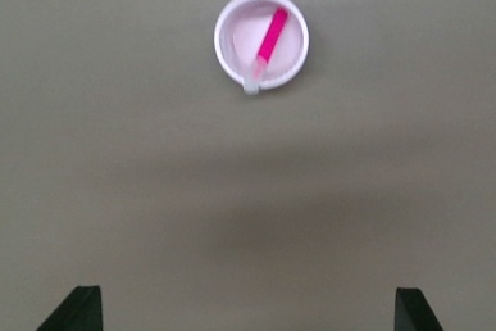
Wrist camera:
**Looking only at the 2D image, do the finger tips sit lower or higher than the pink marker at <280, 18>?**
The finger tips are lower in the 2D image.

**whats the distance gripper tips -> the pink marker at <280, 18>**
Estimated at 0.378 meters.

